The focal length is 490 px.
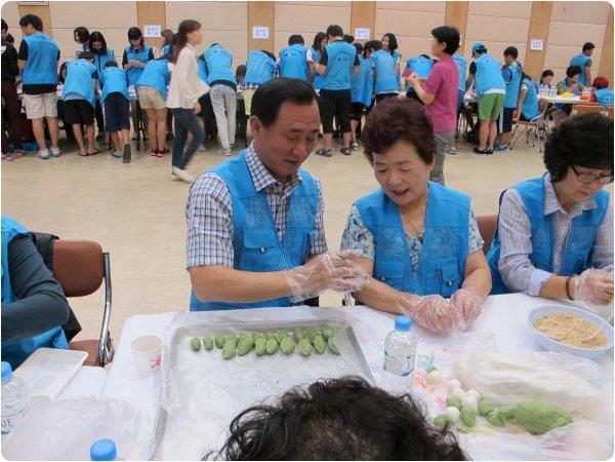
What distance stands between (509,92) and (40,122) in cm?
618

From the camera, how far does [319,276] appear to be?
1.46 m

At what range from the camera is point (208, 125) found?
22.9 ft

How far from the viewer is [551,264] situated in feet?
6.05

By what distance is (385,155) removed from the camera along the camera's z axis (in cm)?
158

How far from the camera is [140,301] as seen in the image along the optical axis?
9.56 ft

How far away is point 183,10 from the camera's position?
905 centimetres

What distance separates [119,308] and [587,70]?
32.2ft

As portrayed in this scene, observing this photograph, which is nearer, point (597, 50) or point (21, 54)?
point (21, 54)

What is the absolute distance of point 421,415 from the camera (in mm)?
663

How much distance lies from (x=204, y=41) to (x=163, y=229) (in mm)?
6481

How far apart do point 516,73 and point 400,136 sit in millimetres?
6253

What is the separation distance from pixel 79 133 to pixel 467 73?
7329 millimetres

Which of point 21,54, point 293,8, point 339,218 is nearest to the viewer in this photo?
point 339,218

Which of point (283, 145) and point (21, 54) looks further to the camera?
point (21, 54)

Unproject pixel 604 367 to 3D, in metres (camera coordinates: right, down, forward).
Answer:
(0.81, 0.37, 1.33)

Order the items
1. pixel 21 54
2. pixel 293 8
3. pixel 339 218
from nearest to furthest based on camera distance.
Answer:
pixel 339 218 → pixel 21 54 → pixel 293 8

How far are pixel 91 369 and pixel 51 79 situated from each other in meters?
5.37

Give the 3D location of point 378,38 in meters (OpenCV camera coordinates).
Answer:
(1.44, -3.88, 9.86)

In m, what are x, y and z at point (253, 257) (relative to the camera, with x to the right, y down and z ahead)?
(-0.18, 0.09, 1.64)

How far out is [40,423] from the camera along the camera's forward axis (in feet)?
3.26

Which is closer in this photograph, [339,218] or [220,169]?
[220,169]

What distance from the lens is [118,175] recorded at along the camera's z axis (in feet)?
17.7
